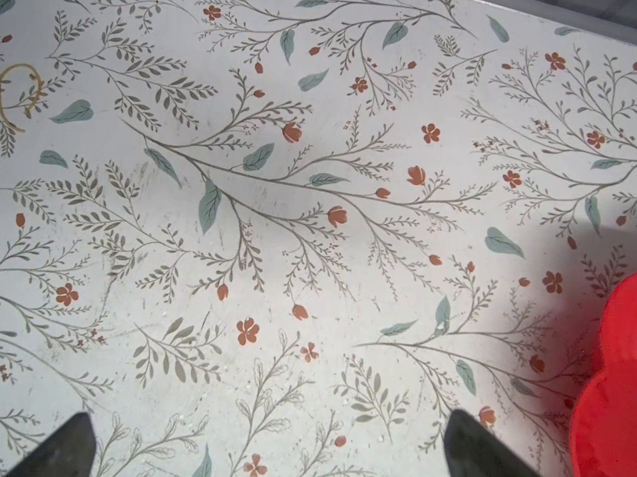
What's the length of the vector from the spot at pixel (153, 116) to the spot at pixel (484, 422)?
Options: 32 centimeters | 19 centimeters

32 centimeters

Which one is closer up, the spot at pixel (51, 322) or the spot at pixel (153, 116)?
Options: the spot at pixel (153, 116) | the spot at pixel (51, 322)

the spot at pixel (51, 322)

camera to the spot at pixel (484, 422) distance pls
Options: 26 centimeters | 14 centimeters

26 centimeters

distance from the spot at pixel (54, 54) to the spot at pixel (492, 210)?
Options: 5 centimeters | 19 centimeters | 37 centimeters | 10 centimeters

37 centimeters

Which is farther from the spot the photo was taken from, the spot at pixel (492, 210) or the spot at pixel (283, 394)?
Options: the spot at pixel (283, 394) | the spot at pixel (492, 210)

the spot at pixel (492, 210)

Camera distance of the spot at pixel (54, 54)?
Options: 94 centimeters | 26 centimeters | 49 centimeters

26 centimeters

